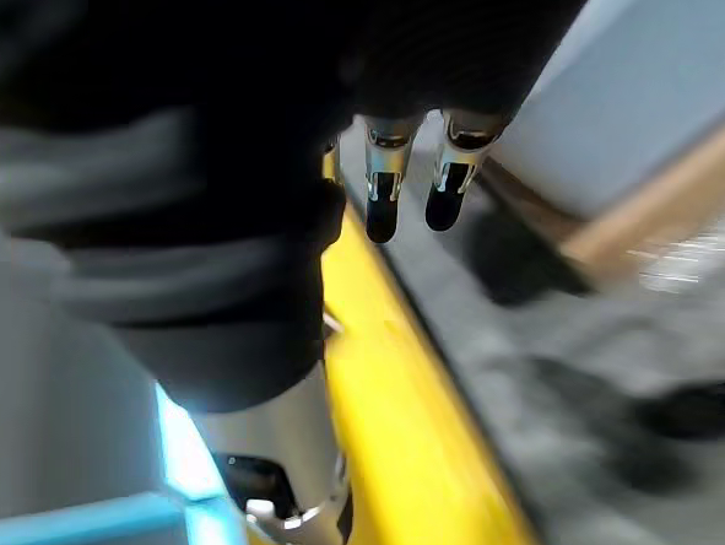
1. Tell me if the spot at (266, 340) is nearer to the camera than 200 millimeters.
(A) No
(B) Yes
B
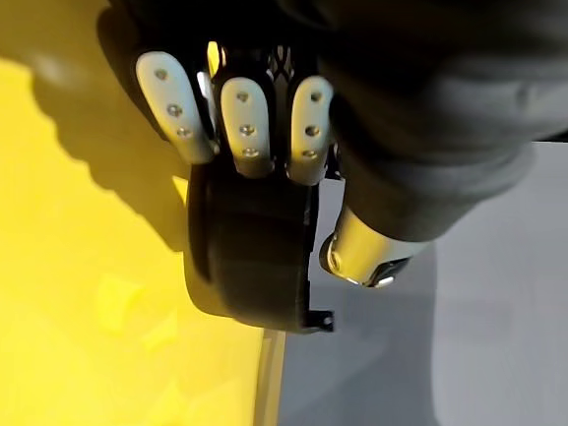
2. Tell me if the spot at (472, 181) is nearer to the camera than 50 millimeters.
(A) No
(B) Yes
A
